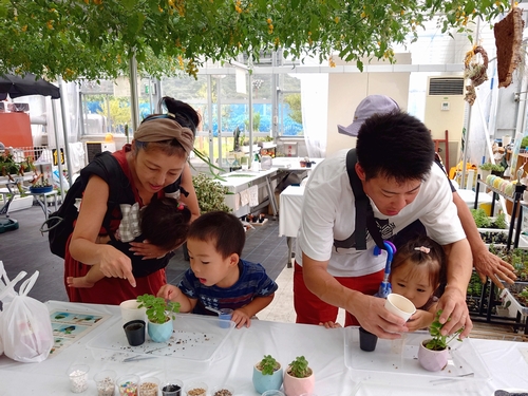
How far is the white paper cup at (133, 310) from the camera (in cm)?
139.9
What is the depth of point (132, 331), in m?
1.308
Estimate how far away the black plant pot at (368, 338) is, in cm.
127.8
